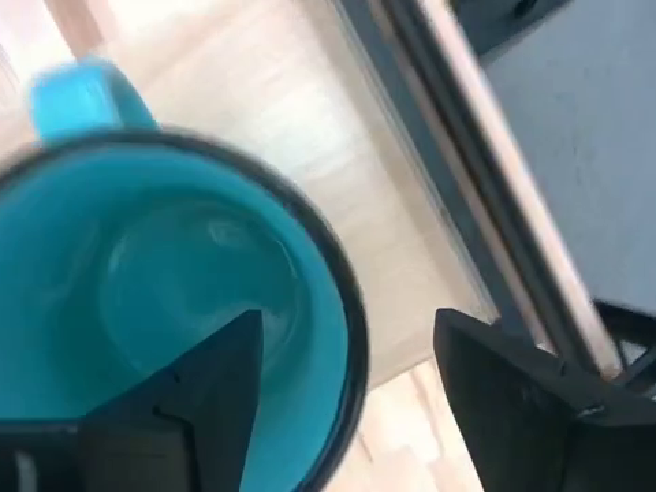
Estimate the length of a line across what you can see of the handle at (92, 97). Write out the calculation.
True span ≈ 3.1 cm
Endpoints: (31, 105), (137, 92)
Apparent span = √((137 − 31)² + (105 − 92)²) = 107 px
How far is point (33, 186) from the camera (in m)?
0.115
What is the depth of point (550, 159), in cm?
118.0
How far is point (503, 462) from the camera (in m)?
0.077
